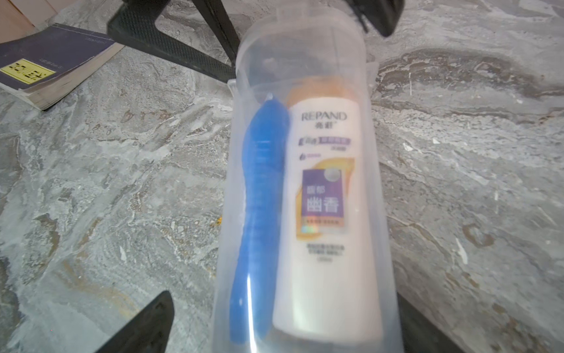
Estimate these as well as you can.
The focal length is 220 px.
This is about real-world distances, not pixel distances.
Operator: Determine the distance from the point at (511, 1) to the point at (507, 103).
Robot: About 5 in.
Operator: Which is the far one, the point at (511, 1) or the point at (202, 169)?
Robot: The point at (511, 1).
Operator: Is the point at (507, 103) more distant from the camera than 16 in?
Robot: No.
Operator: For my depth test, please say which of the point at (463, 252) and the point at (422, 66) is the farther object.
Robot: The point at (422, 66).
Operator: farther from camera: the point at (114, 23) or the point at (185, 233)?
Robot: The point at (185, 233).
